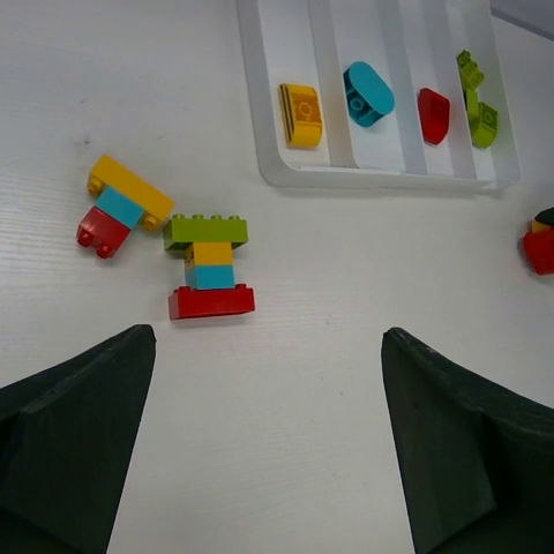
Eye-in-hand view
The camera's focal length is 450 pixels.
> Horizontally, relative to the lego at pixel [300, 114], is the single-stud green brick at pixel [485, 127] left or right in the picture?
right
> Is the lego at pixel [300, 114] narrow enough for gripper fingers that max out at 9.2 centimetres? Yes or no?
yes
